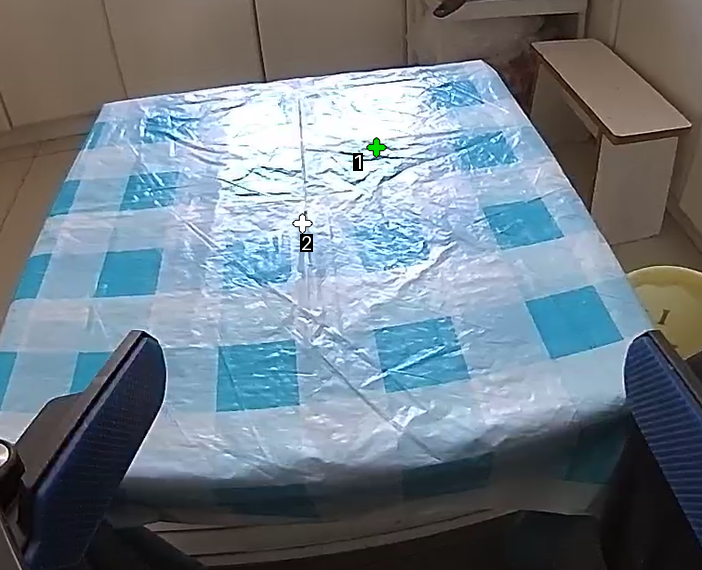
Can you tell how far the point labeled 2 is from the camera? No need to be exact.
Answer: 0.49 m
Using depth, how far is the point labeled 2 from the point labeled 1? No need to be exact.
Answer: 0.13 m
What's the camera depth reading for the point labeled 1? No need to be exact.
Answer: 0.56 m
